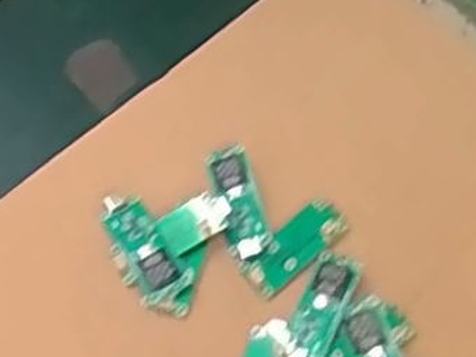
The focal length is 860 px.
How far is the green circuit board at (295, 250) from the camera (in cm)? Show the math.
Edge pixels: (252, 284), (336, 208)
Actual size ≈ 4.7 cm
Size in the image = √((336 - 252)² + (284 - 208)²) = 113 px
Depth = focal length · actual size / size in the image = 860 · 4.7 / 113 = 35.8 cm
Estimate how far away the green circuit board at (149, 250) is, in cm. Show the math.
Edge pixels: (103, 201), (185, 312)
Actual size ≈ 5.7 cm
Size in the image = √((185 - 103)² + (312 - 201)²) = 138 px
Depth = focal length · actual size / size in the image = 860 · 5.7 / 138 = 35.5 cm
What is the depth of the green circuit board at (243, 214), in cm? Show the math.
Edge pixels: (222, 148), (255, 259)
Actual size ≈ 5.0 cm
Size in the image = √((255 - 222)² + (259 - 148)²) = 116 px
Depth = focal length · actual size / size in the image = 860 · 5.0 / 116 = 37.1 cm
